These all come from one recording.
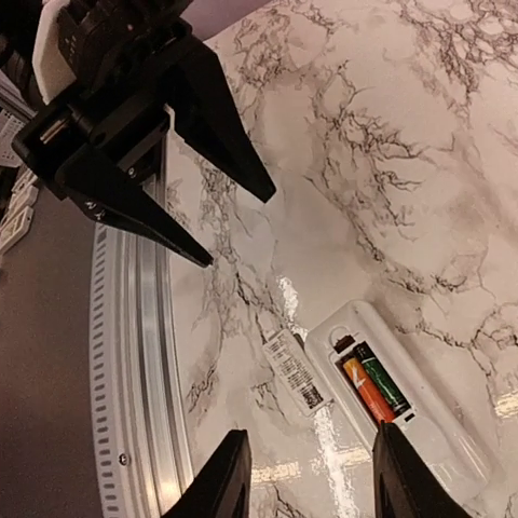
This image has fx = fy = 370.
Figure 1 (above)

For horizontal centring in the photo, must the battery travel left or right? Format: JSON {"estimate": "left"}
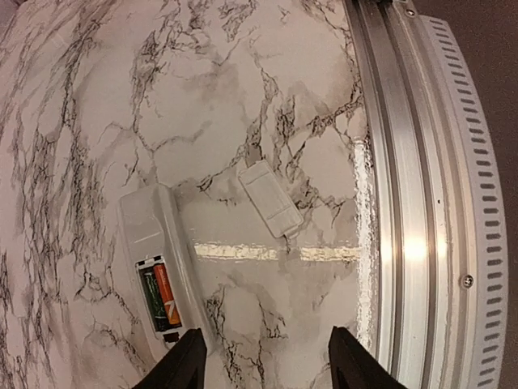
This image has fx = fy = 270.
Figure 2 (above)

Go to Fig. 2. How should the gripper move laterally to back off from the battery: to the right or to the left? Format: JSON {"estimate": "right"}
